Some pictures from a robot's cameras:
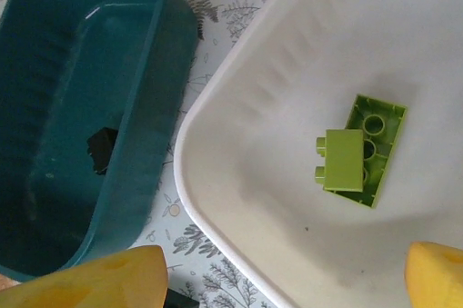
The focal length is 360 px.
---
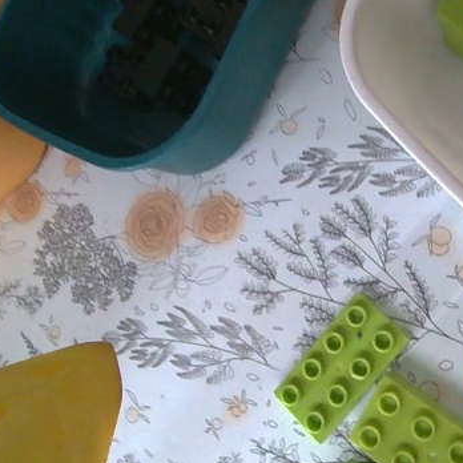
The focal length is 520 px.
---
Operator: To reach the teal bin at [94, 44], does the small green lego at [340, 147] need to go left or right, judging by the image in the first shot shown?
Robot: Left
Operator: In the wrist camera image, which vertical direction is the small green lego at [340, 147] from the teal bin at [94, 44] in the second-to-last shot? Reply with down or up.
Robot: Down
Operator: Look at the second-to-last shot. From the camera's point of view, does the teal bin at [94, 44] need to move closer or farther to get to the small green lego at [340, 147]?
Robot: Closer
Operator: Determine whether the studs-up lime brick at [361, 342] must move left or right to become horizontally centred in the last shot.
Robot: Left
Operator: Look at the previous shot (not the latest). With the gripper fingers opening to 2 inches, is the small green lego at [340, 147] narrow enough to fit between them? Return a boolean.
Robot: True
